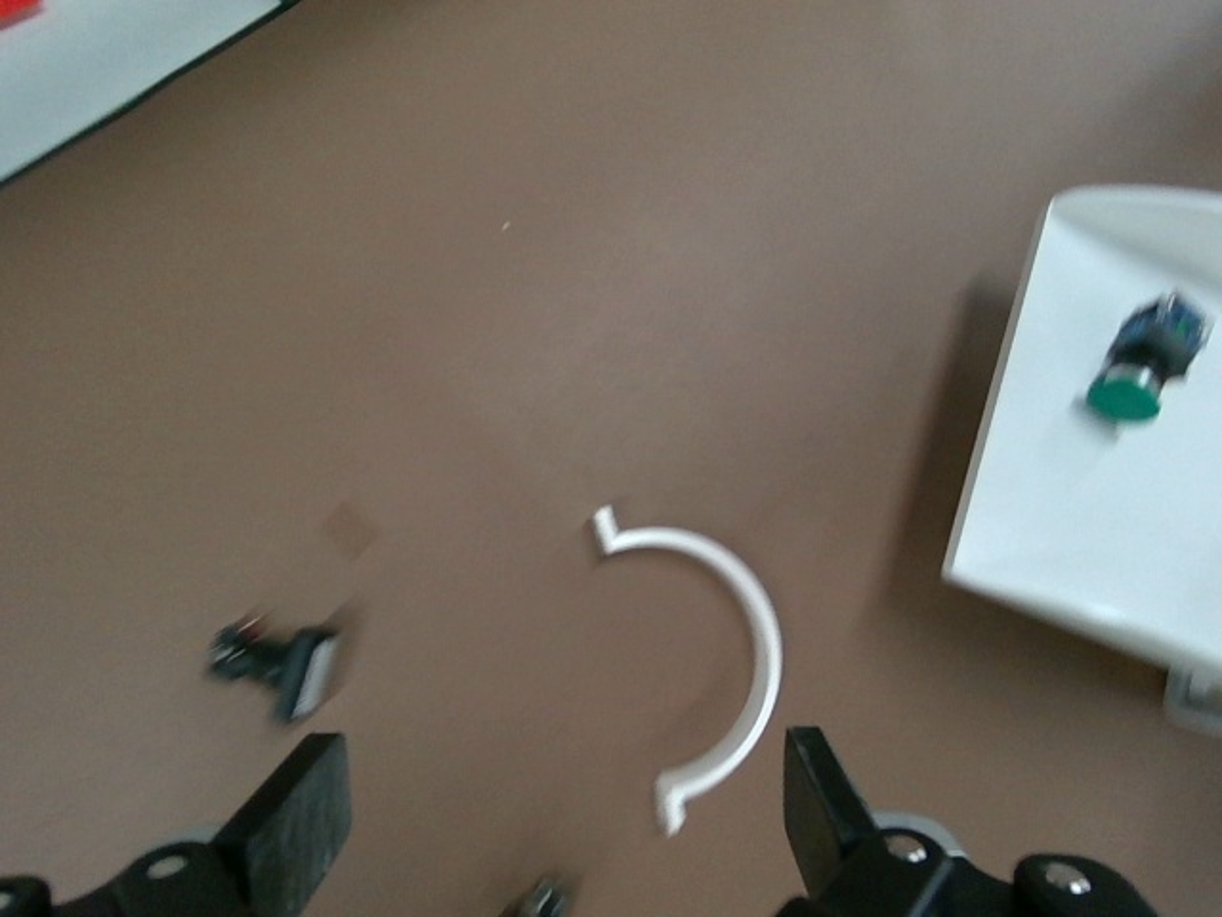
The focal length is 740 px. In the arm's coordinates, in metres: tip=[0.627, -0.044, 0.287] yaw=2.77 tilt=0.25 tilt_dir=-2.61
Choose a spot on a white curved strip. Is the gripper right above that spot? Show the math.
White curved strip: at (690, 782)
Spot straight below the gripper: (529, 620)
Gap right in the picture ≈ 0.094 m
Gap up in the picture ≈ -0.099 m
Picture right, in the arm's axes = (cos(yaw), sin(yaw)) = (cos(2.77), sin(2.77)) = (-0.932, 0.363)
Picture up, in the arm's axes = (-sin(yaw), cos(yaw)) = (-0.363, -0.932)
Move = gap right × picture right + gap up × picture up = 0.094 × (-0.932, 0.363) + (-0.099) × (-0.363, -0.932) = (-0.052, 0.126) m
New position = tip + move = (0.627, -0.044) + (-0.052, 0.126) = (0.575, 0.082) m
Distance to move = √((-0.052)² + 0.126²) = 0.136 m
Lined up (within 0.02 m)? 0.136 ≥ 0.02, so no
